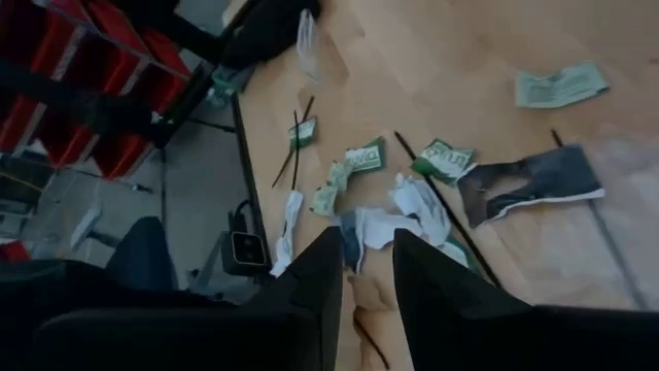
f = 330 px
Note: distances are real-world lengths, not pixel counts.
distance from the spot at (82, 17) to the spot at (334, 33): 76.7 inches
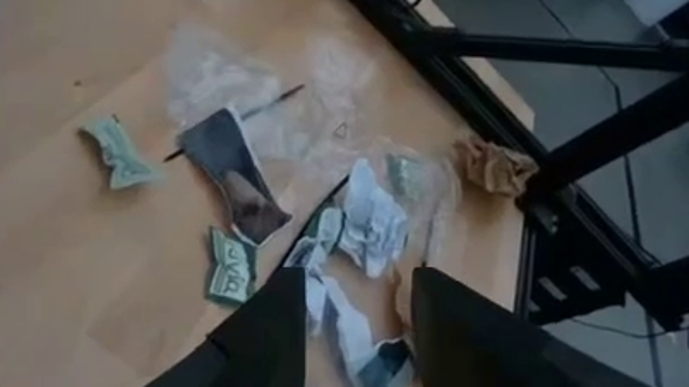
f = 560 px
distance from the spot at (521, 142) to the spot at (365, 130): 10.4 inches
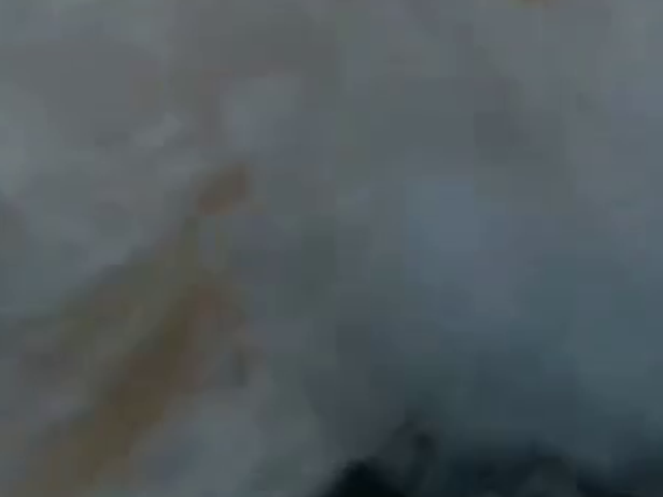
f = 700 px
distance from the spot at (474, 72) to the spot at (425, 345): 1.7 inches
